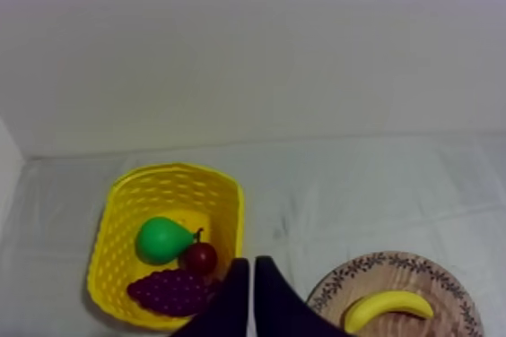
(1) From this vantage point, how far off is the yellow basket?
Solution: 0.529 m.
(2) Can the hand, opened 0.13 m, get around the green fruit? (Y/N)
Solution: Y.
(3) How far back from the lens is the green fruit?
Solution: 0.468 m.
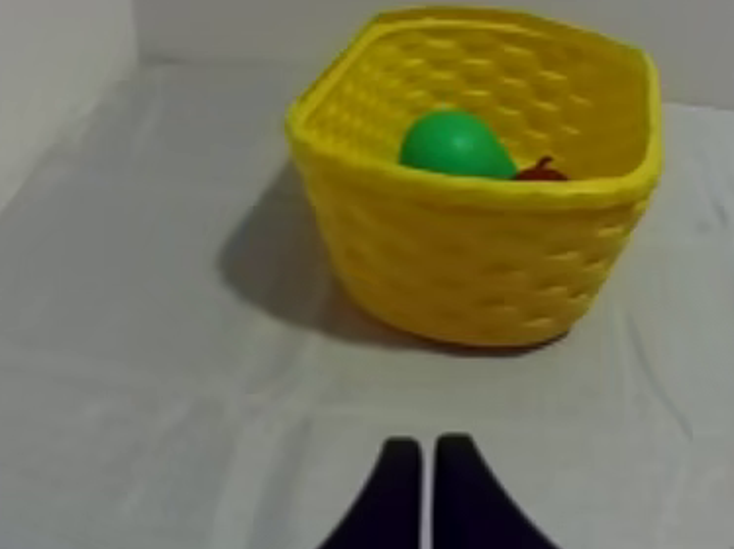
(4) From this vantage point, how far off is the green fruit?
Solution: 0.432 m.
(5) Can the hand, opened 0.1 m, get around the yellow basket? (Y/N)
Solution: N.
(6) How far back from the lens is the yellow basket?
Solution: 0.344 m.
